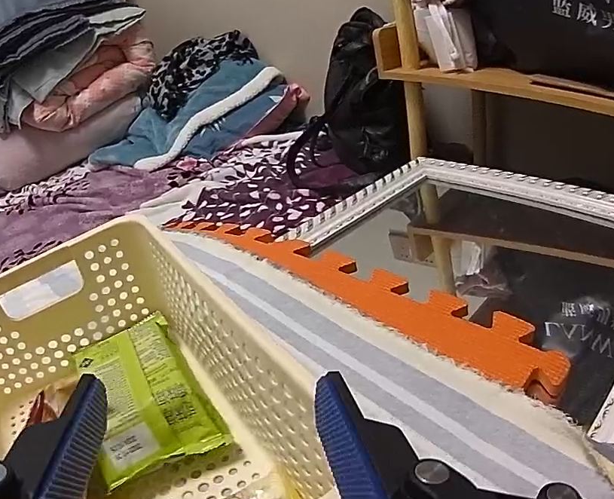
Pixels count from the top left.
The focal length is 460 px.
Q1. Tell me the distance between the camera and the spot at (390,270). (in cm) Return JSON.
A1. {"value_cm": 42}

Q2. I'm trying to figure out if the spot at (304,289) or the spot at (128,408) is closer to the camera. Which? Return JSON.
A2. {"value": "spot at (128,408)"}

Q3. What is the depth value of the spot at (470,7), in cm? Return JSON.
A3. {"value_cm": 57}

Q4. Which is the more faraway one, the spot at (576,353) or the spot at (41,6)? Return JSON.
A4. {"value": "spot at (41,6)"}

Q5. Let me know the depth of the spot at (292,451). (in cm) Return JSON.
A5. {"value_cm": 20}

